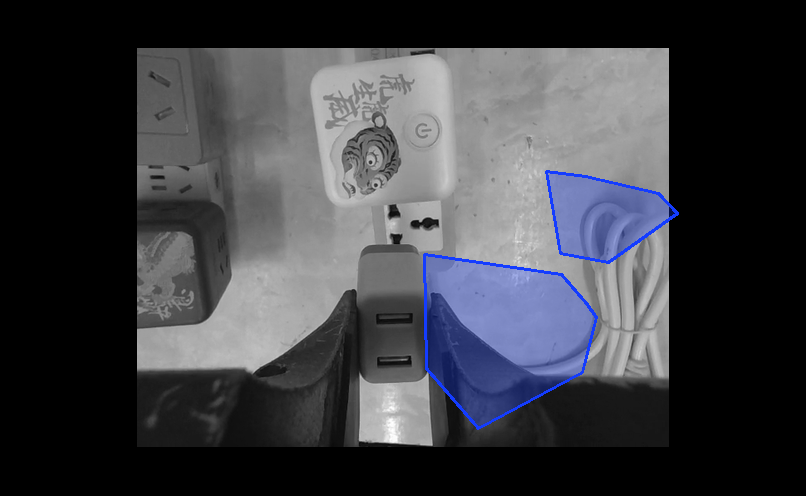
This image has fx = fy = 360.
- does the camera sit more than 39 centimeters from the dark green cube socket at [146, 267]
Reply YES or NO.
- NO.
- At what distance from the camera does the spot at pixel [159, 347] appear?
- 29.8 centimeters.
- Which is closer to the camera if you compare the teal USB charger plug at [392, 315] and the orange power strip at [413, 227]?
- The teal USB charger plug.
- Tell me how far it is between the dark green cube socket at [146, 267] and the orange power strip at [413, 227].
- 13.9 centimeters.
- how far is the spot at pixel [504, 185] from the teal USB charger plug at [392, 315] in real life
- 14.4 centimeters.
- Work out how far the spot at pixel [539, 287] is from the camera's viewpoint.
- 25.1 centimeters.
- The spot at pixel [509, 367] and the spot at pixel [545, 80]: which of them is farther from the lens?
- The spot at pixel [545, 80].
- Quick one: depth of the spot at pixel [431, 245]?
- 21.7 centimeters.
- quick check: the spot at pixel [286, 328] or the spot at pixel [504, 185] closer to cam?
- The spot at pixel [504, 185].
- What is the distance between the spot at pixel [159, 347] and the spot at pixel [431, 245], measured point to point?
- 24.8 centimeters.
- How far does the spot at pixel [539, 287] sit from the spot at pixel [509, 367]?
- 18.9 centimeters.
